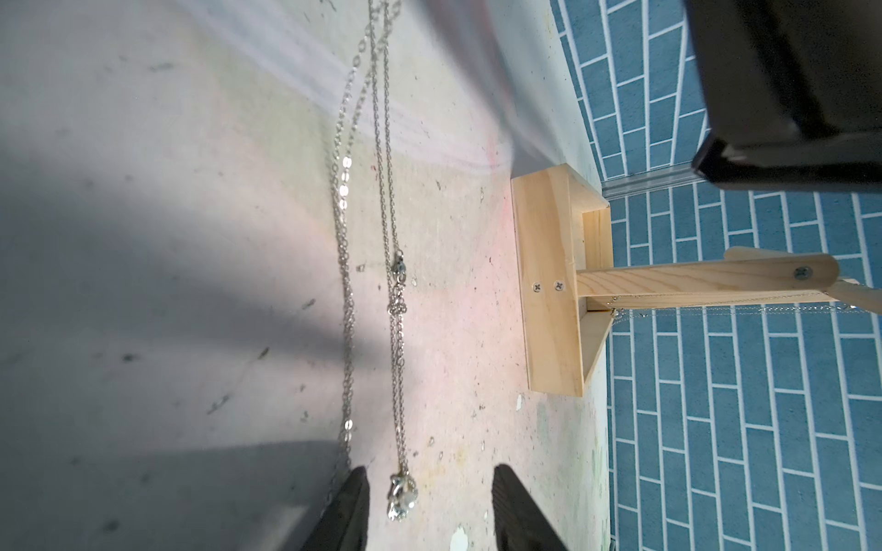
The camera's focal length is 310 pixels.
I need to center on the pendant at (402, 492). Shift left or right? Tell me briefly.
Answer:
Measured against the claw, the pendant at (402, 492) lies left.
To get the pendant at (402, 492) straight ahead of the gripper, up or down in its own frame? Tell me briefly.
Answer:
It's down.
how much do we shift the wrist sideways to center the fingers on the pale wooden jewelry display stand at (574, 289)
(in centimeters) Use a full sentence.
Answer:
For the fingers to line up with the pale wooden jewelry display stand at (574, 289), the hand should shift 9.8 cm right.
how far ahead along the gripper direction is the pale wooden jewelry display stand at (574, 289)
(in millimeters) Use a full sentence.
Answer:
The gripper's remaining advance to be level with the pale wooden jewelry display stand at (574, 289) is 127 mm.
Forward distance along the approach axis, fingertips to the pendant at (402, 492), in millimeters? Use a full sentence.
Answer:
The remaining forward travel before the fingers are even with the pendant at (402, 492) is 10 mm.
